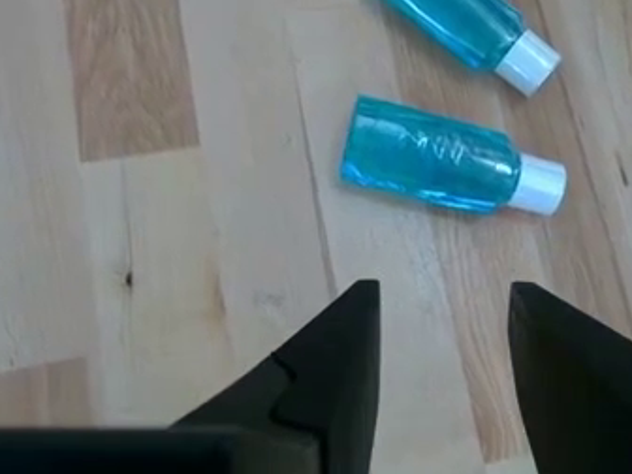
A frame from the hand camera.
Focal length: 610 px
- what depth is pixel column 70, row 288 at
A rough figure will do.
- Its depth is about 24cm.
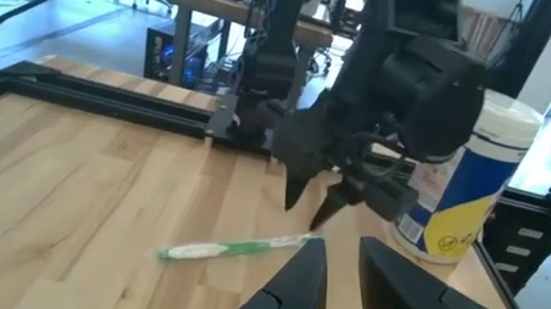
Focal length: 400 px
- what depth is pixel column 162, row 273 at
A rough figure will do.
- Its depth is about 39cm.
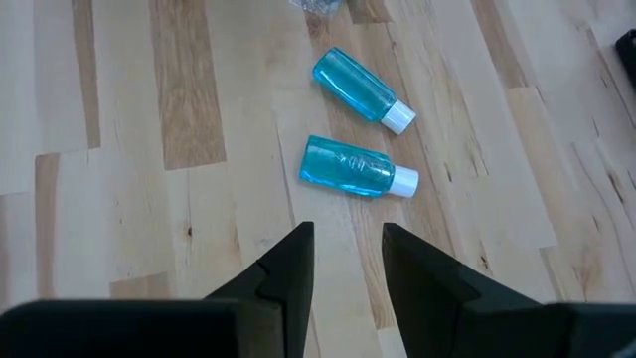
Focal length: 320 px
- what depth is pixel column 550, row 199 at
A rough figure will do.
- Its depth is about 28cm.
